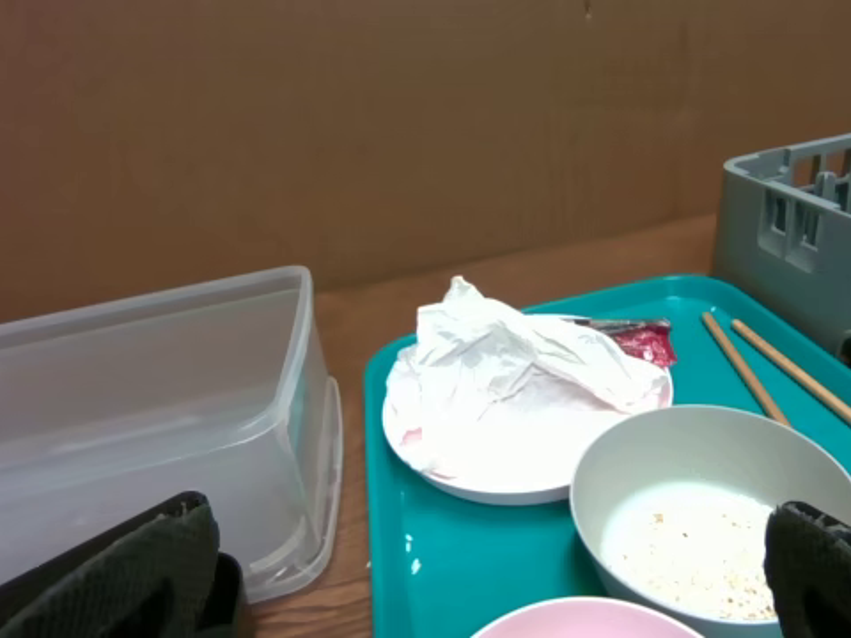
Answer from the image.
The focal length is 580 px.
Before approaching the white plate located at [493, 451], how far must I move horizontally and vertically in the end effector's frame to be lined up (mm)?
It's 1 mm left and 153 mm down.
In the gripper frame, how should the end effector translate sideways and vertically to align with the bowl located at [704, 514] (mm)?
It's 103 mm right and 136 mm down.
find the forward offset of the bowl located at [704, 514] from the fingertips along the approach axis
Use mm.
About 140 mm along the axis.
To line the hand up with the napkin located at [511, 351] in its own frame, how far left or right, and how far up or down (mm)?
You'd move 9 mm right and 91 mm down.
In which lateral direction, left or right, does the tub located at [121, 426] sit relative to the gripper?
The tub located at [121, 426]? left.
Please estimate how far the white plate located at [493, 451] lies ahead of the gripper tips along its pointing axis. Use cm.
Around 21.0 cm forward.
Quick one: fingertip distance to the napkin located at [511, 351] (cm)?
I estimate 24.1 cm.
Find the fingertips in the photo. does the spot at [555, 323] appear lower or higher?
The spot at [555, 323] is higher in the photo.
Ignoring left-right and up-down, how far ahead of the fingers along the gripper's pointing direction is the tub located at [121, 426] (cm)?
Approximately 26.9 cm.
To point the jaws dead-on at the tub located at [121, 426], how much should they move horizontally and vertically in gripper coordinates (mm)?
The gripper should go 273 mm left and 181 mm down.
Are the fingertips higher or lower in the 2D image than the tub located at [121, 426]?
The fingertips are lower in the 2D image.
